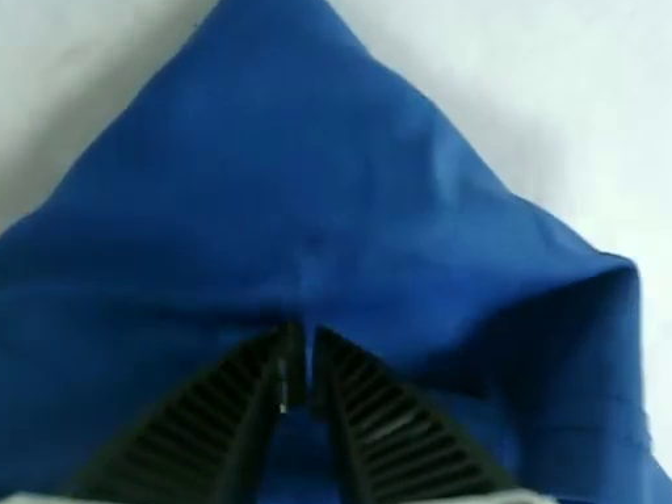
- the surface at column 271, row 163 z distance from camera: 137 mm
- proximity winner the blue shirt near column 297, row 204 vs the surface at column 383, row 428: the surface at column 383, row 428
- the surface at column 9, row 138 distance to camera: 149 mm
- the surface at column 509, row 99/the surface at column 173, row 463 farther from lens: the surface at column 509, row 99
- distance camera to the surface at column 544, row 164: 155 mm
